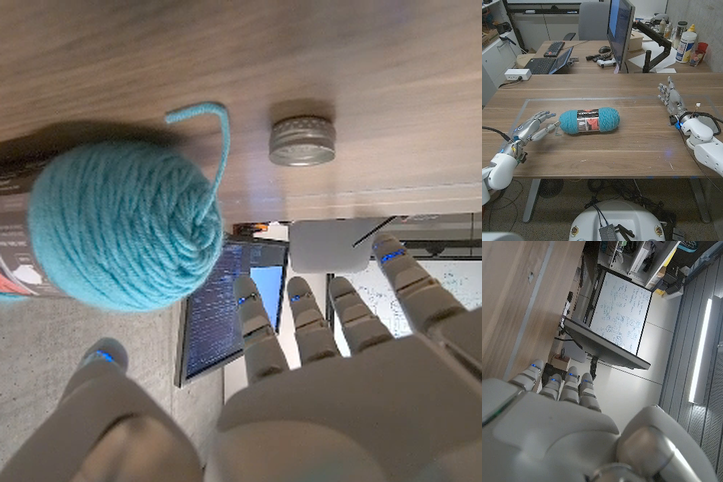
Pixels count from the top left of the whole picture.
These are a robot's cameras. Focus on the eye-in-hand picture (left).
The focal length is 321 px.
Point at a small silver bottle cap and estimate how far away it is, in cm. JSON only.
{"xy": [304, 140], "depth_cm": 16.7}
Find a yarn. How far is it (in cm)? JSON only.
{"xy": [123, 226], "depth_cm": 16.7}
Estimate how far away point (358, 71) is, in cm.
13.0
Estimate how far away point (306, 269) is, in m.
1.829
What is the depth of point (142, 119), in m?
0.173
